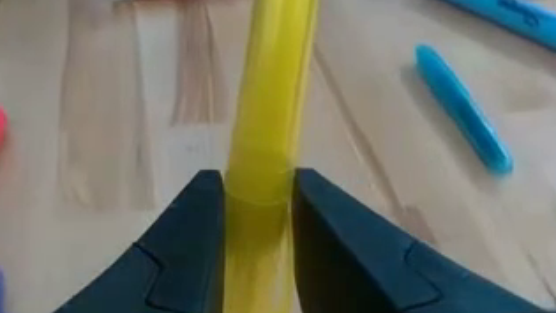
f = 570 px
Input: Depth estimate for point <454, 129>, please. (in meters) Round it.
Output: 0.29
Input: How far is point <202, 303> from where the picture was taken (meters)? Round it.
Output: 0.06
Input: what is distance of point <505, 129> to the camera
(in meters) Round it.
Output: 0.29
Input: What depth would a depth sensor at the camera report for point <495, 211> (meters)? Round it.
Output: 0.26
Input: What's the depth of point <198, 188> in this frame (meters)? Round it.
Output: 0.09
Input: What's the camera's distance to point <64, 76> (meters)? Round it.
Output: 0.30
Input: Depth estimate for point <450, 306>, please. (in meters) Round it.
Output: 0.06
